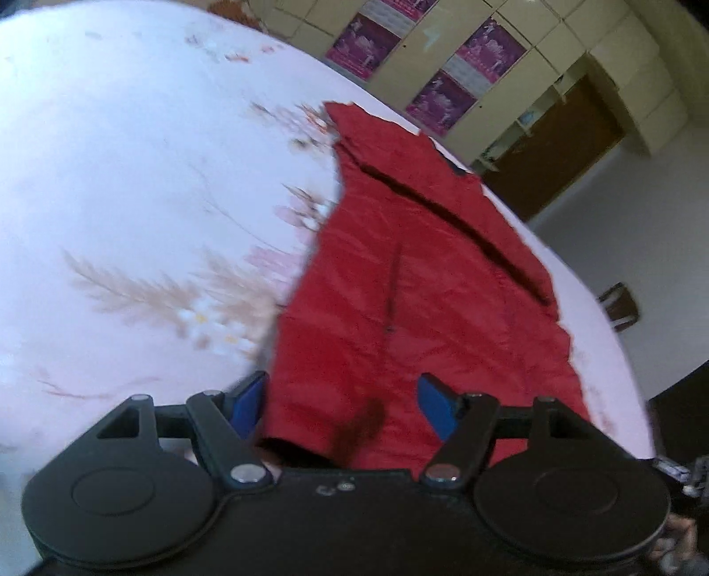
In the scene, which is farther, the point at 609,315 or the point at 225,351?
the point at 609,315

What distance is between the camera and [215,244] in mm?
175

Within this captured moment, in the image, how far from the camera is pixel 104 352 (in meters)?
0.107

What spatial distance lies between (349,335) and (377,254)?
0.086 metres

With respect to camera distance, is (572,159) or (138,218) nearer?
(138,218)

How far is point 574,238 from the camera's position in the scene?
8.806 ft

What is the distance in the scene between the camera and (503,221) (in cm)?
58.5

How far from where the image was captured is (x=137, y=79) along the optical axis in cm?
21.8

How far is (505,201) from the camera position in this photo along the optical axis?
10.240 ft

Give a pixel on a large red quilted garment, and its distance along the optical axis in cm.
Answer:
(412,284), 25.2 cm

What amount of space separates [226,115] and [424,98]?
242.6cm

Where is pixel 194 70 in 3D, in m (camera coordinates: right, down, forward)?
(-0.177, -0.276, 0.292)

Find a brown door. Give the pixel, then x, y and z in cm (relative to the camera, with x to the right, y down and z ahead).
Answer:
(563, 142), at (218.3, -159.4, 246.2)

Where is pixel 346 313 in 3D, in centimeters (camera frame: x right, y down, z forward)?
(0.2, 0.6, 18.8)

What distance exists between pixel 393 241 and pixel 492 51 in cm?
252.4

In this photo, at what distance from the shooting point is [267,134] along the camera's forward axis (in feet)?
0.934

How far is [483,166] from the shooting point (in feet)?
9.329

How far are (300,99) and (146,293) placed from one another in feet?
1.269

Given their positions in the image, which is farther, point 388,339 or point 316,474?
point 388,339

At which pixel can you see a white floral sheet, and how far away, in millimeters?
(133,177), 160 millimeters
